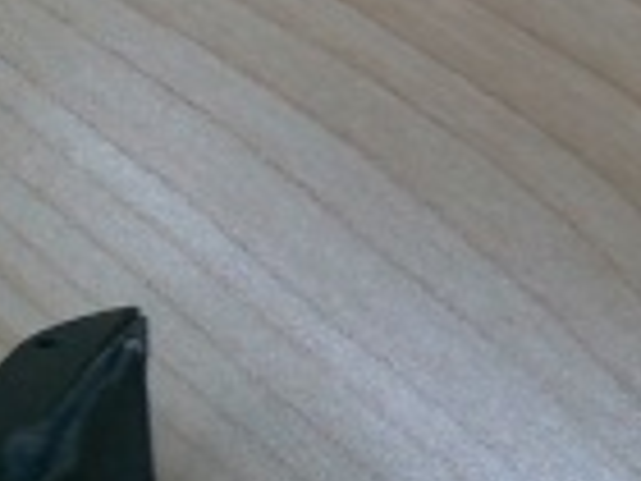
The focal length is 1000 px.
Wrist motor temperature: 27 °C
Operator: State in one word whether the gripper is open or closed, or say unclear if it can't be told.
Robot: Unclear
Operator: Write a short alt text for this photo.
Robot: Close-up of a pale wood-grain surface with a dark pointed object in the lower left corner.
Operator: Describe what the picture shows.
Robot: A blurry close view of a light wooden surface with diagonal grain lines, and a black tapered shape, probably a gripper finger, at the bottom left edge.
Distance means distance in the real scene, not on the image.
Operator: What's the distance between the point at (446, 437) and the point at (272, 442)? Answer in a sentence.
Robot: Between the point at (446, 437) and the point at (272, 442), the distance is 19 mm.
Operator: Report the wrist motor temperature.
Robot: 27 °C
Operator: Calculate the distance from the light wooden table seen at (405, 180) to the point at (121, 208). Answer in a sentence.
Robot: The distance of the light wooden table seen at (405, 180) from the point at (121, 208) is about 34 mm.
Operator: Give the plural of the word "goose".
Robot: Geese
